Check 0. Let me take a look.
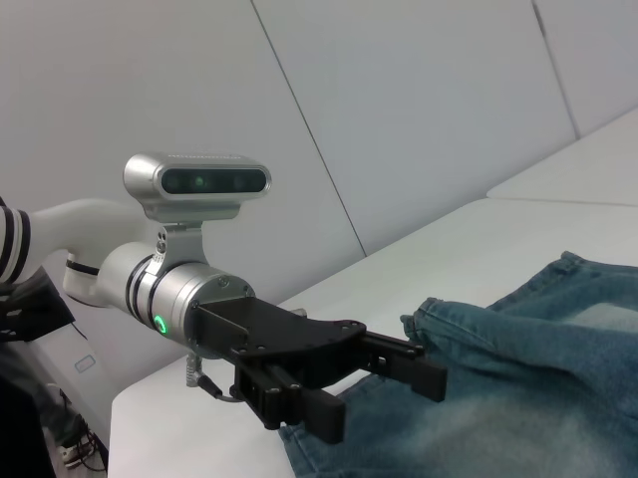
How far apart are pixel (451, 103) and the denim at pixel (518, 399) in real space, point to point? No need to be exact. 0.59m.
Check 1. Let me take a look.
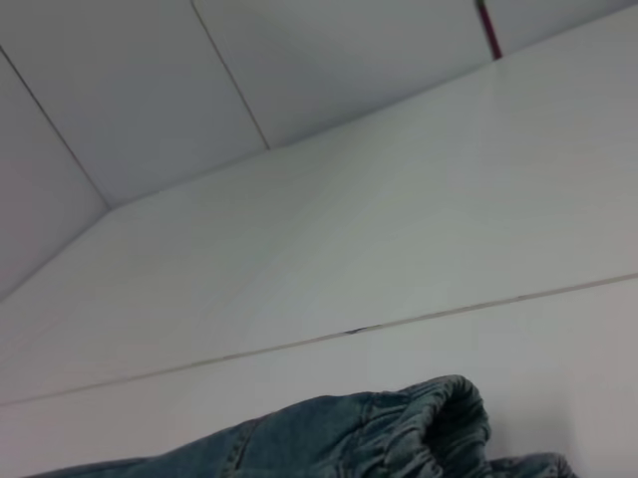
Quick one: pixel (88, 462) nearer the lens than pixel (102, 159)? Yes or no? Yes.
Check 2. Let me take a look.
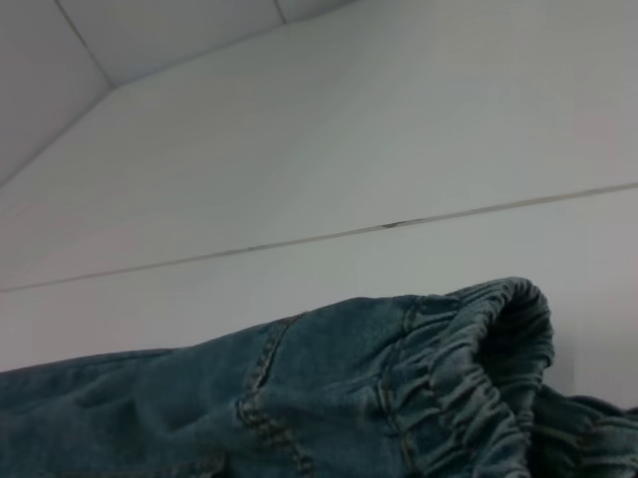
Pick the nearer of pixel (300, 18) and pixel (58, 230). Pixel (58, 230).
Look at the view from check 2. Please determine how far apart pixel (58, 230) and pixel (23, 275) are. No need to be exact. 0.08m.
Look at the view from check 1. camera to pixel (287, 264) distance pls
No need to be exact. 0.58m.
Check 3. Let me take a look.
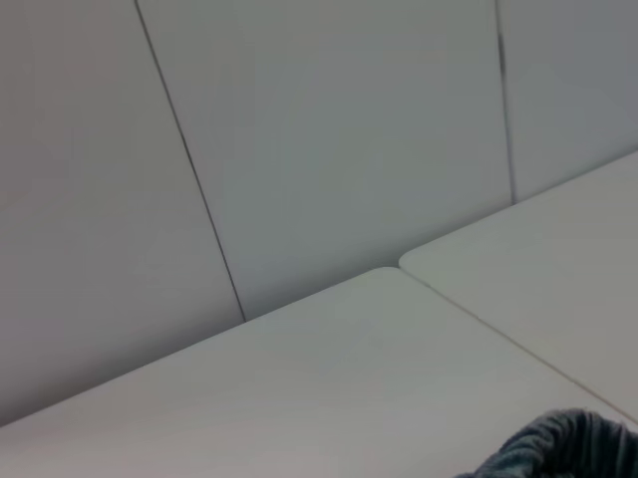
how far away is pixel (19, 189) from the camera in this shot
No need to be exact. 0.57m.
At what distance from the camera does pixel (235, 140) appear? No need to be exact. 0.64m.
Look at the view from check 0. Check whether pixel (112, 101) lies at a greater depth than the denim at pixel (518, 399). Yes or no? Yes.
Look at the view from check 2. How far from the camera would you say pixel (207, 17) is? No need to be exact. 0.96m.
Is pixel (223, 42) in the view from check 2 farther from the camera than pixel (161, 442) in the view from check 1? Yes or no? Yes.
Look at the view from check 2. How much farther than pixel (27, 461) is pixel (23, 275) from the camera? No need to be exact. 0.28m.
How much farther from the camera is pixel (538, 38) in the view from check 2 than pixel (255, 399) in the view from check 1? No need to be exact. 0.10m.
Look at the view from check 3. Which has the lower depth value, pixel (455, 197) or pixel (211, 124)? Pixel (211, 124).
